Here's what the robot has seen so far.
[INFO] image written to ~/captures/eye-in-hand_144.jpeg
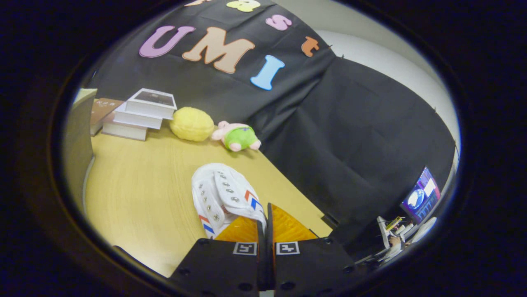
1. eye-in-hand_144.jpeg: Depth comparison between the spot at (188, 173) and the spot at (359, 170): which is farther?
Probably the spot at (359, 170).
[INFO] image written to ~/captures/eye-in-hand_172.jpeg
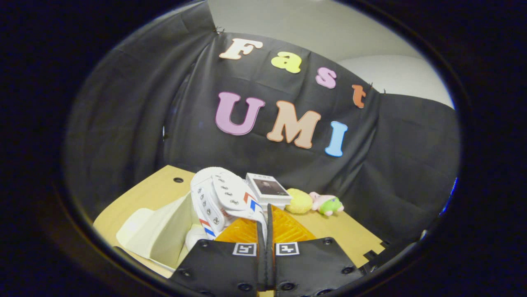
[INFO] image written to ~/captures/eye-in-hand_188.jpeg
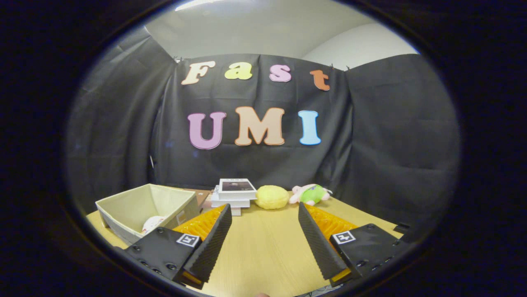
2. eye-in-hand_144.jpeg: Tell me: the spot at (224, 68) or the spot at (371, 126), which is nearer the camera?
The spot at (224, 68), it seems.
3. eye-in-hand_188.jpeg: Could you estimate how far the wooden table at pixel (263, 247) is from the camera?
Maybe 30.3 cm.
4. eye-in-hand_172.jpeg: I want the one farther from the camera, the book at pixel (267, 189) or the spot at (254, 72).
The spot at (254, 72).
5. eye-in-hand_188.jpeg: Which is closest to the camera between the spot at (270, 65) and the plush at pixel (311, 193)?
The plush at pixel (311, 193), I think.
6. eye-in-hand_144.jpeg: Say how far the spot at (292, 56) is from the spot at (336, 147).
That's roughly 79.6 cm.
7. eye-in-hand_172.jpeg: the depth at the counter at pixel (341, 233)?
43.7 cm or so.
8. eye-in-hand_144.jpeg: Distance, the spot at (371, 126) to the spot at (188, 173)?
~100.6 cm
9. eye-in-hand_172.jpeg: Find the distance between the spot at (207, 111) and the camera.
It's roughly 76.0 cm from the lens.
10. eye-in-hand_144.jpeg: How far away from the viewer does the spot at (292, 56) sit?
Depth: 69.5 cm.
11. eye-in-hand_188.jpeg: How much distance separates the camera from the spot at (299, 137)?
The depth is 95.3 cm.
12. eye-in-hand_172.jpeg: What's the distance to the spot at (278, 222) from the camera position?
Depth: 10.8 cm.
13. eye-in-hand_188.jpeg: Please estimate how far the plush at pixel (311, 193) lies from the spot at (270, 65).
About 110.6 cm.
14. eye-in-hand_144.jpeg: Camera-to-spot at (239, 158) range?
Maybe 50.4 cm.
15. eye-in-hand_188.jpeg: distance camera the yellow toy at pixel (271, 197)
The depth is 56.6 cm.
